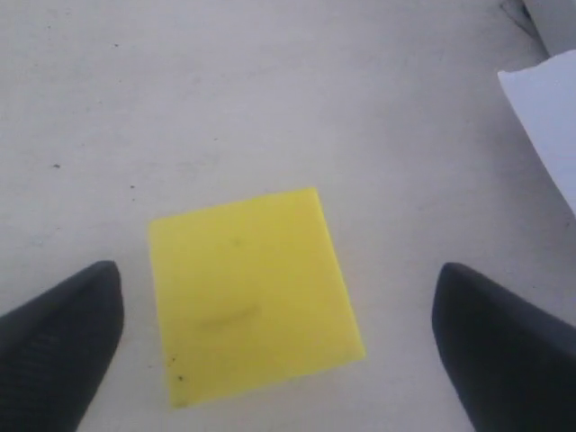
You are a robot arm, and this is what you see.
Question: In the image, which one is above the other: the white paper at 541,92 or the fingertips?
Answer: The white paper at 541,92 appears above the fingertips in the image.

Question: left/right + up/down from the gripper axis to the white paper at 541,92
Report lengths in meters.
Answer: Shift 0.133 meters to the right and 0.041 meters up.

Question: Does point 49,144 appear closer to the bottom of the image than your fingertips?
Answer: No.

